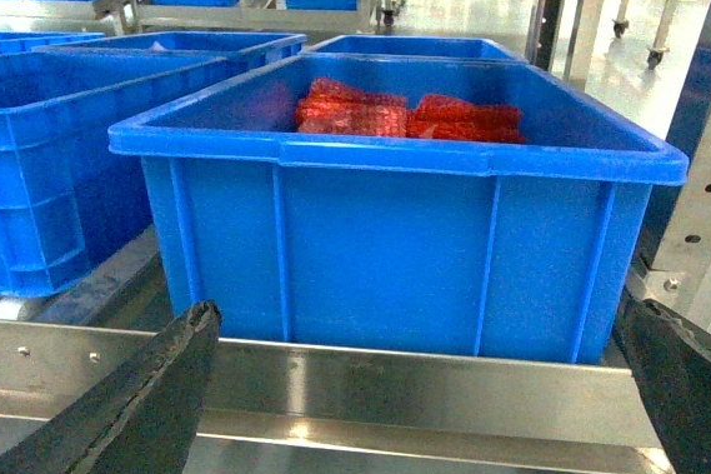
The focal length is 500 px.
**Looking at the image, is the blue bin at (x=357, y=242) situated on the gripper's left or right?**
left

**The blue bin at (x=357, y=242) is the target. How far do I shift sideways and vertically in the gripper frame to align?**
It's 0.9 in left and 4.5 in down.

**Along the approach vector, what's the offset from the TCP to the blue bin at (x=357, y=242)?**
7.8 in from the fingertips.

